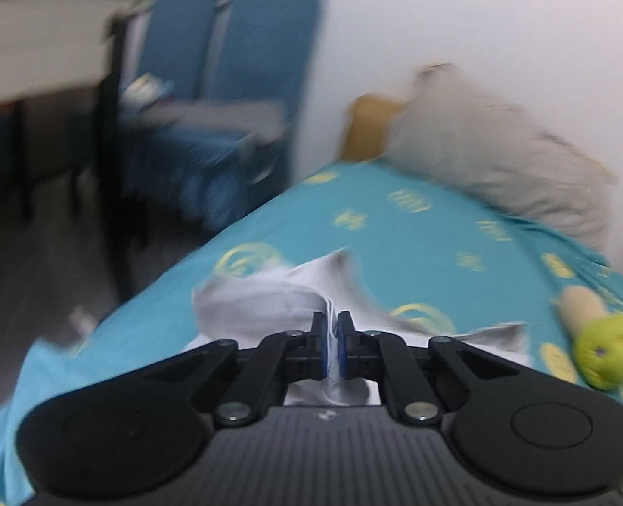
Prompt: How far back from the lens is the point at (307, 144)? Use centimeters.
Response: 108 centimeters.

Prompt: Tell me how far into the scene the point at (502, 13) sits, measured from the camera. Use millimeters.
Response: 653 millimeters.

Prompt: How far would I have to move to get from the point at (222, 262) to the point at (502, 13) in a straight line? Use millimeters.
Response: 1063 millimeters.

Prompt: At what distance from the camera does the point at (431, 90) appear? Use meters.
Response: 0.74 meters.

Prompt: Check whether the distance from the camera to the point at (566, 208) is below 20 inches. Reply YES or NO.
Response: NO.

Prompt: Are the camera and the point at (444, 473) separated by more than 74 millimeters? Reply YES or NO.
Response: NO.

